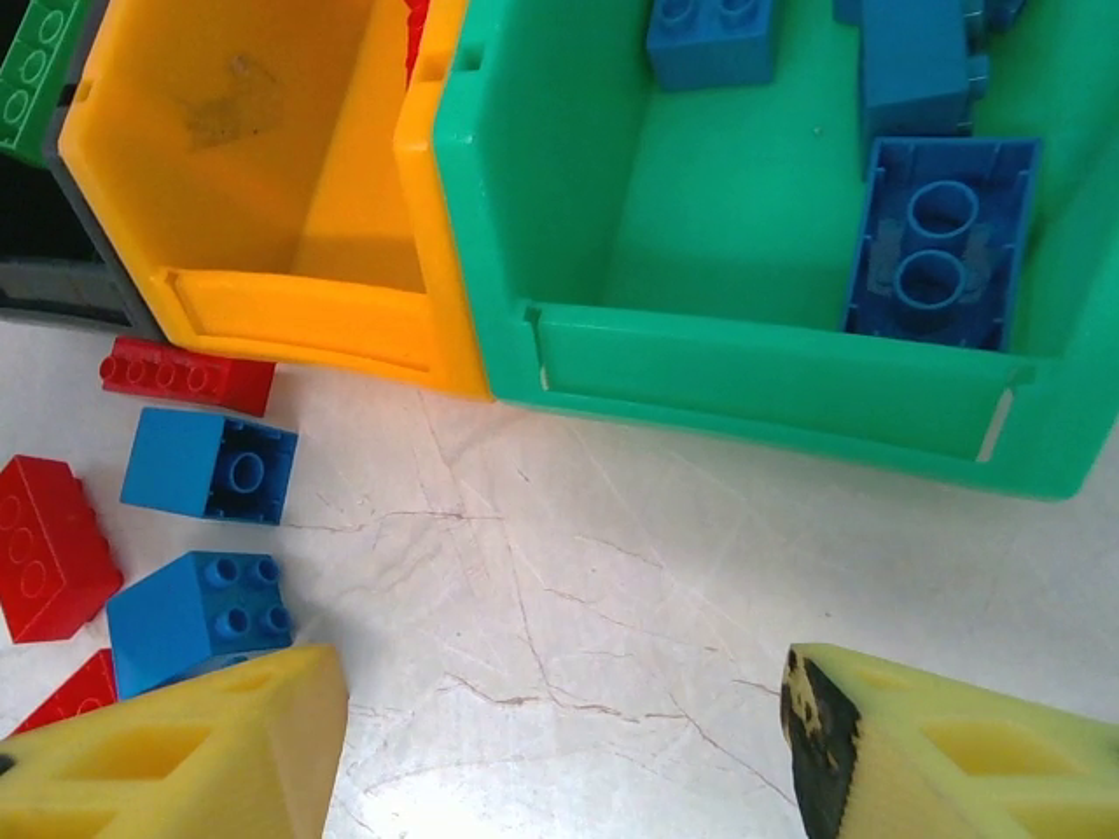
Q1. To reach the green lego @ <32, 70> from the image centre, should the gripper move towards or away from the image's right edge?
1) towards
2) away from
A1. 2)

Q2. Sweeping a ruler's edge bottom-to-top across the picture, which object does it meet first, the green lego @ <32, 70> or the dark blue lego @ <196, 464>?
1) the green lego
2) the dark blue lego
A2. 2)

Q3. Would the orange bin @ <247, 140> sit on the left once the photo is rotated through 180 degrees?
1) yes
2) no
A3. 2)

